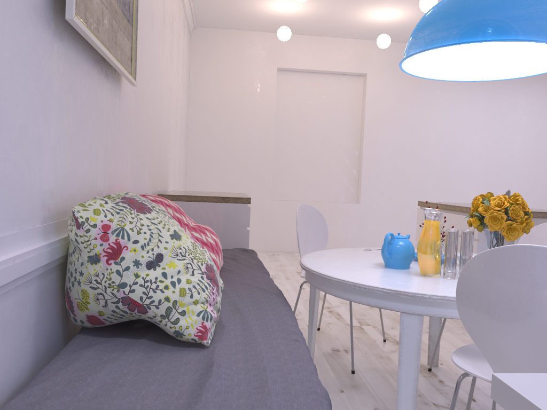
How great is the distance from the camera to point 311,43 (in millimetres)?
6352

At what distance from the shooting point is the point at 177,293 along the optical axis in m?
1.37

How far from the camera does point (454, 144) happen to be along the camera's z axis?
664 centimetres

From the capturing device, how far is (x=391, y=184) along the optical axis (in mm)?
6579

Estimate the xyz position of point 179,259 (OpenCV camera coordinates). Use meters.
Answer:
(-0.29, 0.17, 1.46)

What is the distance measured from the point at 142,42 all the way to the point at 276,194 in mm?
3982

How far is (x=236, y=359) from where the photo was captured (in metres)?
1.30

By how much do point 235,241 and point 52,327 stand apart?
2.00 m

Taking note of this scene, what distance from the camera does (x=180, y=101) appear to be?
520 cm

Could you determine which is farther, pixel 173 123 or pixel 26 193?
pixel 173 123

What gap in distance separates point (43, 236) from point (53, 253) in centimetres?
6

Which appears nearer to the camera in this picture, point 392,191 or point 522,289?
point 522,289

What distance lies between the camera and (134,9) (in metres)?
2.17

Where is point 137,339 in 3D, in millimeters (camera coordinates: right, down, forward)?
(-405, 402, 1411)

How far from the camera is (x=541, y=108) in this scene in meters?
6.75

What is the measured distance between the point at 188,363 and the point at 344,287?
0.69m

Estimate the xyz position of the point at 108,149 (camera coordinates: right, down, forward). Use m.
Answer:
(-0.71, -0.24, 2.03)

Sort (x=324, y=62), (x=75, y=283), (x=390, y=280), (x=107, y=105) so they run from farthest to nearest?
(x=324, y=62)
(x=107, y=105)
(x=390, y=280)
(x=75, y=283)

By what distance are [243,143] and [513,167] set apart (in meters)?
3.85

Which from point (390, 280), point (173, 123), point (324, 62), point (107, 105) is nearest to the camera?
point (390, 280)

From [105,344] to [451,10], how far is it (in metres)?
1.45

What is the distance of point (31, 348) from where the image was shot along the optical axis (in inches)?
50.2

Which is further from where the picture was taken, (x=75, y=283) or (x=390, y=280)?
(x=390, y=280)
